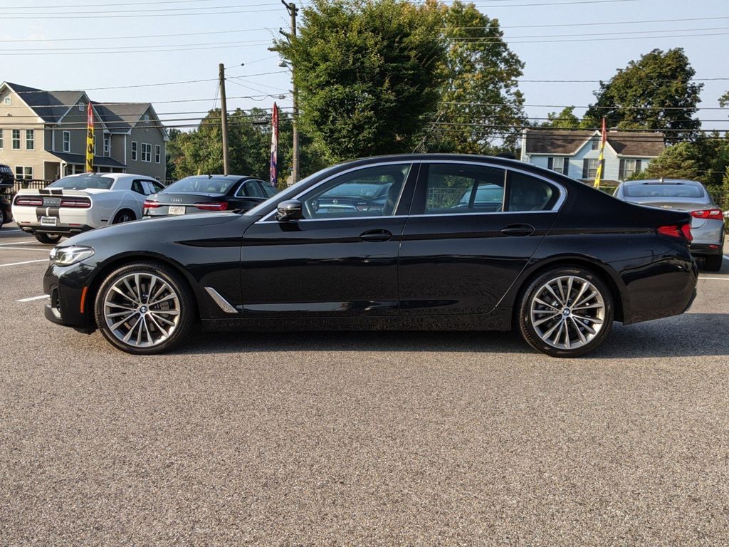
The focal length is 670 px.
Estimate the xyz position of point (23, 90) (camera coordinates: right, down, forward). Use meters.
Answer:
(-26.83, -14.38, 52.69)

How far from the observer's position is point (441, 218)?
210 inches

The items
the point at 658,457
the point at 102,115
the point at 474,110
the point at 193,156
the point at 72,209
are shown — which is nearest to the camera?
the point at 658,457

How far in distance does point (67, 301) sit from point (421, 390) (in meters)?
2.89

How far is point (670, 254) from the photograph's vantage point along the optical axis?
5.43 m

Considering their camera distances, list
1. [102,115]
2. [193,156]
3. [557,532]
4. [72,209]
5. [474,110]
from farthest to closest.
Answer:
[193,156] > [102,115] > [474,110] > [72,209] > [557,532]

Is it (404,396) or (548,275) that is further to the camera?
(548,275)

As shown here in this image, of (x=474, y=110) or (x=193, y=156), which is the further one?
(x=193, y=156)

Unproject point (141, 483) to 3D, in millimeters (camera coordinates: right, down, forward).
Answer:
(-1001, 944, 3002)

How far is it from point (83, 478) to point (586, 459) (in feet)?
7.86

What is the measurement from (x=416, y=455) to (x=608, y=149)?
66193mm

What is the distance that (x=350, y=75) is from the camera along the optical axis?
23125 mm

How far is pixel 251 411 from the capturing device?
3992 mm

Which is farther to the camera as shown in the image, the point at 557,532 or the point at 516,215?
the point at 516,215

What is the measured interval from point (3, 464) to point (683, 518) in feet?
10.0

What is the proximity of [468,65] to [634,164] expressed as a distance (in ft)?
78.7

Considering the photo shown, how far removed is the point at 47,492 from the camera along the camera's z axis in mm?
2906

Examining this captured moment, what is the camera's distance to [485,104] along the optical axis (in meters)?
47.2

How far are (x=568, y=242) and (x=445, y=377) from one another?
155cm

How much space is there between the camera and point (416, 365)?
200 inches

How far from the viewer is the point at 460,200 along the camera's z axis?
5.44 meters

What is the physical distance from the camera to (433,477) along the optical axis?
122 inches

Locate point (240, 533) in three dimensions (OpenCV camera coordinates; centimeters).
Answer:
(-48, 100, 257)
